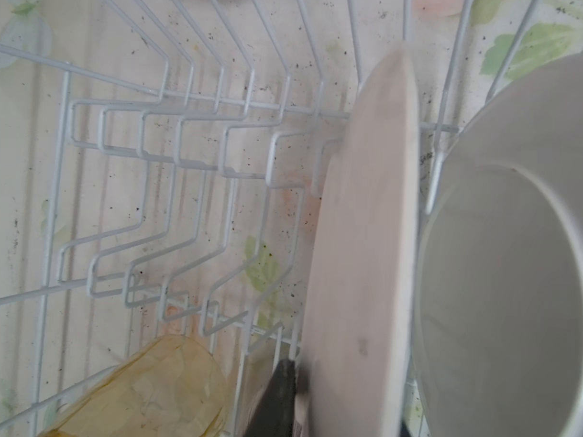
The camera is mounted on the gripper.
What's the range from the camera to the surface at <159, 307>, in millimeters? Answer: 294mm
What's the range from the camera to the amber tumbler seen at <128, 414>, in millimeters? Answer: 196mm
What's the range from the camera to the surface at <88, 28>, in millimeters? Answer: 295mm
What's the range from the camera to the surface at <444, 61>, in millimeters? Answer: 194mm
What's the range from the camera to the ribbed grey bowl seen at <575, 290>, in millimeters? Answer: 78mm
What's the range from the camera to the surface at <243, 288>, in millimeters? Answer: 264mm
